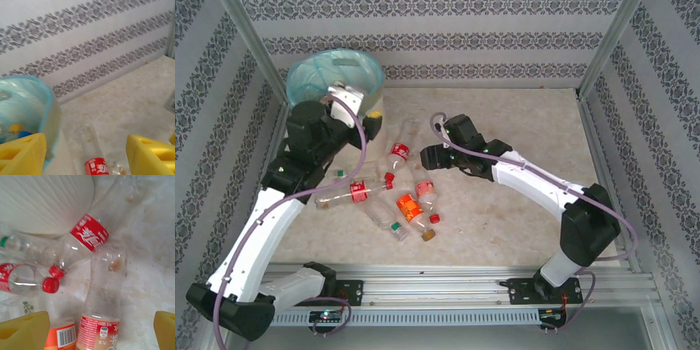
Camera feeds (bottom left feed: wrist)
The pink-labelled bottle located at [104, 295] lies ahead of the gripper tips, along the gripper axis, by 6 in.
